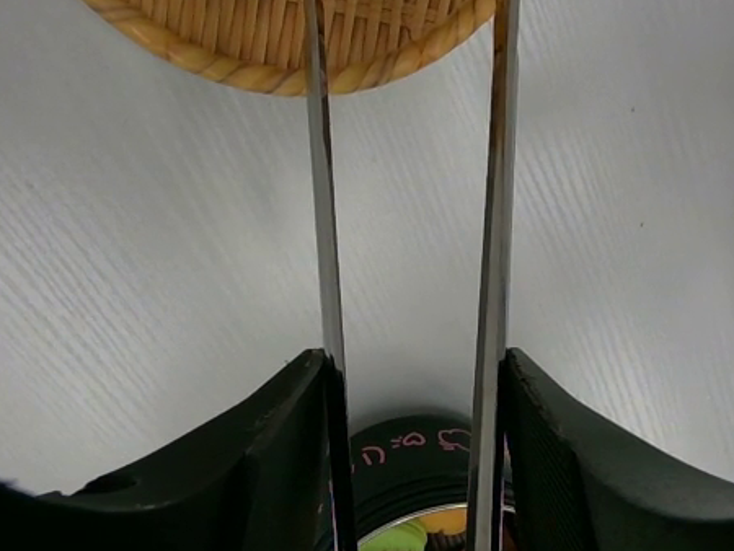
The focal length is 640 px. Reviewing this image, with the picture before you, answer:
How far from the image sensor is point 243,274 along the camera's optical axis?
262 mm

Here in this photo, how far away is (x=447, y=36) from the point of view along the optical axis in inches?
8.48

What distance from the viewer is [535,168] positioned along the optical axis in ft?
0.87

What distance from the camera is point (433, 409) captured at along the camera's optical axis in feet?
1.01

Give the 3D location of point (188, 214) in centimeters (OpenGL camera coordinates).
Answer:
(-6.8, 2.3, -24.8)

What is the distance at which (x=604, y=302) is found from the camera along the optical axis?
0.980 ft

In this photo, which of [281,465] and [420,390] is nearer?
[281,465]

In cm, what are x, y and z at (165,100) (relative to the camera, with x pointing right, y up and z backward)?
(-7.1, 6.2, -23.0)

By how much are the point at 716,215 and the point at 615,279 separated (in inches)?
2.22

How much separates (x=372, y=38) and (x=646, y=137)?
131mm

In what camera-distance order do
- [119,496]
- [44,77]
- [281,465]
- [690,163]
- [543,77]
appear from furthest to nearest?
[690,163]
[543,77]
[44,77]
[281,465]
[119,496]

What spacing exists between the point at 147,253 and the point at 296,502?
0.17m

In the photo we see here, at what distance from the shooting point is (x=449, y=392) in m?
0.30

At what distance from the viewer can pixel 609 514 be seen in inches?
2.57

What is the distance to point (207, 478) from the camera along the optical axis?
7.7 centimetres

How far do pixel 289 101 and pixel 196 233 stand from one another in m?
0.06

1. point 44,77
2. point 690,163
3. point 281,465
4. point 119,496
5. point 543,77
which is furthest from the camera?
point 690,163

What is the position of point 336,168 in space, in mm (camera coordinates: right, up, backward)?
(-12, 42, -250)

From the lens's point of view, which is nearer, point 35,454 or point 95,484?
point 95,484

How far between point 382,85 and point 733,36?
0.16 m

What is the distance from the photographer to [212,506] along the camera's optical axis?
0.221 feet

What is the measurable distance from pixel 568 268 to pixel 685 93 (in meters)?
0.09

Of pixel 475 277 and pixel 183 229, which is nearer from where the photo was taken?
pixel 183 229
